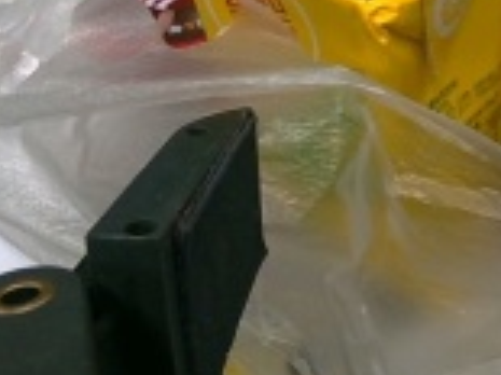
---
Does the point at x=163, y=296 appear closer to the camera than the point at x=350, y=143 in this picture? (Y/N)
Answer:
Y
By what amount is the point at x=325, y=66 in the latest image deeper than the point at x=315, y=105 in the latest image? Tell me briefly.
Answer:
by 2.2 cm
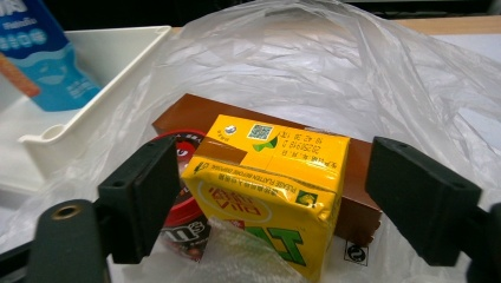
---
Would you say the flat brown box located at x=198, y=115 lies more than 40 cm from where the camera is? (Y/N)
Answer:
N
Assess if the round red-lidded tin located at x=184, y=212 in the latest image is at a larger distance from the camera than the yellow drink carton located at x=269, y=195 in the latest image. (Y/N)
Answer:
Y
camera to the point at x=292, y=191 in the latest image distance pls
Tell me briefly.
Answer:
Roughly 9.3 cm.
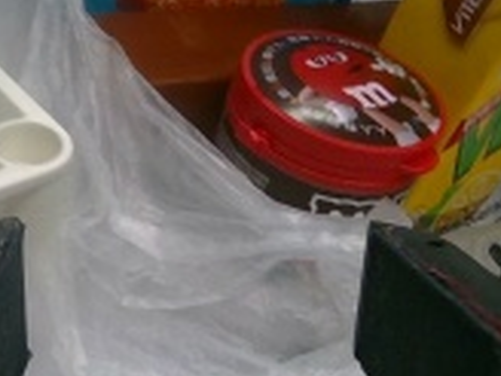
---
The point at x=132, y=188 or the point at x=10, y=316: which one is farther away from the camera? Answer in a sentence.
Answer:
That would be the point at x=132, y=188.
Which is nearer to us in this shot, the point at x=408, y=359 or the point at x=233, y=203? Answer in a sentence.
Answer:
That's the point at x=408, y=359.
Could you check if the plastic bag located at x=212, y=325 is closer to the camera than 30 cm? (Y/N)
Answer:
Y
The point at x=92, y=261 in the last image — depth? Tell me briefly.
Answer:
15.9 cm from the camera.
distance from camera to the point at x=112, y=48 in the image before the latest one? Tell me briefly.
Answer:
Roughly 34.6 cm.
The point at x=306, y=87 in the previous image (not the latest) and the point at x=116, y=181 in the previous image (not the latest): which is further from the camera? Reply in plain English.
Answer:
Farther: the point at x=306, y=87 in the previous image (not the latest)
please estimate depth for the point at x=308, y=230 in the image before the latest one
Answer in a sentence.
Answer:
That's 9.7 cm.
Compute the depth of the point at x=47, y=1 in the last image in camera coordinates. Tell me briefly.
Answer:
Around 19.3 cm.
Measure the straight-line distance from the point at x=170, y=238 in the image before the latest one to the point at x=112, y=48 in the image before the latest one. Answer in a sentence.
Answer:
That's roughly 29.5 cm.
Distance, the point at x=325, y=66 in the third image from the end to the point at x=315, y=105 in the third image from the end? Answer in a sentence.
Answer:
My estimate is 2.5 cm.
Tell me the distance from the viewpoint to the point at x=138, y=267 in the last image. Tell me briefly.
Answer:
Roughly 16.6 cm from the viewpoint.
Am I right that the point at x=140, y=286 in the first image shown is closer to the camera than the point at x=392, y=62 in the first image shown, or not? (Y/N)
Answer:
Y
